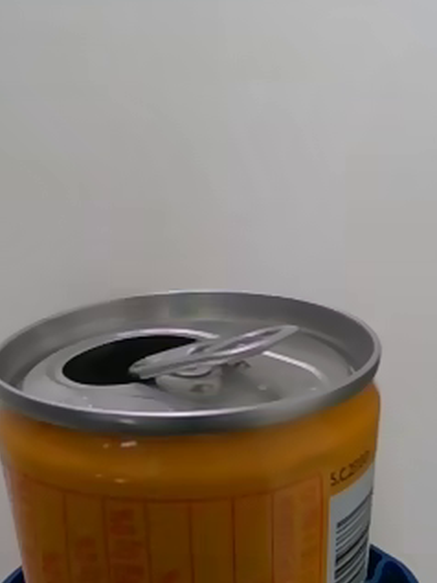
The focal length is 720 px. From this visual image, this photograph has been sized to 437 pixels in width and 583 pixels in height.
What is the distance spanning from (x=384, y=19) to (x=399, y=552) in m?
0.222

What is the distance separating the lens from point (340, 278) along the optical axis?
27.5 cm

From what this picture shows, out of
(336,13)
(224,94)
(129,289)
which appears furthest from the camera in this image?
(336,13)

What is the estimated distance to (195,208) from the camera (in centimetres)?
25.6

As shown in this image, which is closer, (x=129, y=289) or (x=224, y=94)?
(x=129, y=289)

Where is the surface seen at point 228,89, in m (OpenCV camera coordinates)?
(0.004, -0.076, 0.276)

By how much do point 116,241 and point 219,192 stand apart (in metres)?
0.045

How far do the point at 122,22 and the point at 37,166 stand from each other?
6.8cm

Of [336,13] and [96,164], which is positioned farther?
[336,13]

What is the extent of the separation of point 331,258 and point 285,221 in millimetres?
23

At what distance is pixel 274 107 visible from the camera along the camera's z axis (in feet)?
0.929

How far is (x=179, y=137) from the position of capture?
262 millimetres

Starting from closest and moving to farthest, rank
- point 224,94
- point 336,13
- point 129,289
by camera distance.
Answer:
point 129,289 → point 224,94 → point 336,13

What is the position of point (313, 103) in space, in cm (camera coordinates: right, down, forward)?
(3.8, -7.5, 29.2)

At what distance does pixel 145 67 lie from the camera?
0.865 feet

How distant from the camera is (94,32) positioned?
259mm

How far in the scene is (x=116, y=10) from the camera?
265 millimetres

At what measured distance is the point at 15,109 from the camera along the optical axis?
0.782 ft

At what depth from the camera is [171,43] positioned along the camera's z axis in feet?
0.890

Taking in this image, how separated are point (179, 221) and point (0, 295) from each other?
0.067m

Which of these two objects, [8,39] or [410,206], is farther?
[410,206]

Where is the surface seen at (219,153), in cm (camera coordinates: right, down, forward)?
(0.0, -5.0, 26.7)

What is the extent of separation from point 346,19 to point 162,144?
0.111m
